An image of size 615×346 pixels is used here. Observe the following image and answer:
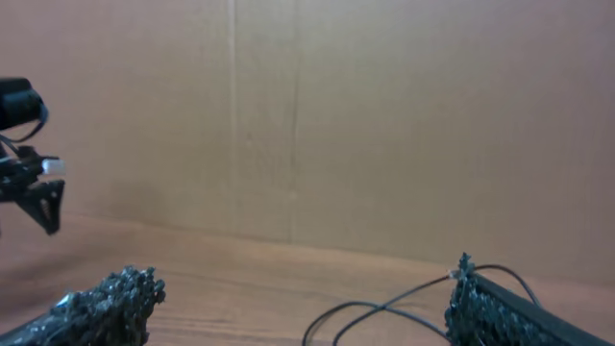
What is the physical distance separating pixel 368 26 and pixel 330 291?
476mm

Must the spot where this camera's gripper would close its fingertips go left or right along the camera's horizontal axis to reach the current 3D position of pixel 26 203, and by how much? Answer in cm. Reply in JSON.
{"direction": "left", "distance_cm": 37.5}

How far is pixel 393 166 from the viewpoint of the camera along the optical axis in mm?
616

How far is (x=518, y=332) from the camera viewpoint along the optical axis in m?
0.068

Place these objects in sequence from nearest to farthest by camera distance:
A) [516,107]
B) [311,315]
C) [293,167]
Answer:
[311,315]
[516,107]
[293,167]

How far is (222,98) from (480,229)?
1.930 feet

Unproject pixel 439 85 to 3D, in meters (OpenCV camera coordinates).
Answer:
(0.243, -0.155, 0.559)

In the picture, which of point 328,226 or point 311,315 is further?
point 328,226

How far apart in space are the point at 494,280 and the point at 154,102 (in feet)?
2.613

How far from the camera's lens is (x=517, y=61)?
0.522 meters

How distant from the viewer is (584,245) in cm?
57.3

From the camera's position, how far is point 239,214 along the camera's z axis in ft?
2.352

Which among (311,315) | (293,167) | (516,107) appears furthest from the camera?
(293,167)

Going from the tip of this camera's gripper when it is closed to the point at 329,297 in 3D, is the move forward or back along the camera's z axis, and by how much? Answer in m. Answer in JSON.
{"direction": "forward", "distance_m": 0.431}

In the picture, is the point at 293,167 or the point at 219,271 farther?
the point at 293,167

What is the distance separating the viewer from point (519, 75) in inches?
20.72

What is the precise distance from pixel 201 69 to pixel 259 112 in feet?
0.510

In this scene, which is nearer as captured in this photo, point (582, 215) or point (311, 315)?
point (311, 315)

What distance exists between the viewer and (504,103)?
1.778ft

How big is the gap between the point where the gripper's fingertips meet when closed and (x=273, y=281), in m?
0.504

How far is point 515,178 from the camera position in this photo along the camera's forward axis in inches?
22.48

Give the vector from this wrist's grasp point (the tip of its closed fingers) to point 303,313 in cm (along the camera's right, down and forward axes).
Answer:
(-0.2, 18.8, 39.2)

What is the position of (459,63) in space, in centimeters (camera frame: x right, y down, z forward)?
(27.2, -18.8, 54.2)

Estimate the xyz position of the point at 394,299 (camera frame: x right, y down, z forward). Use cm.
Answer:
(15.1, 21.5, 52.1)

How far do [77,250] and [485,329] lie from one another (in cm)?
79.1

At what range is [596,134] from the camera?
52.4 centimetres

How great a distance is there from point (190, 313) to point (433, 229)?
0.474 meters
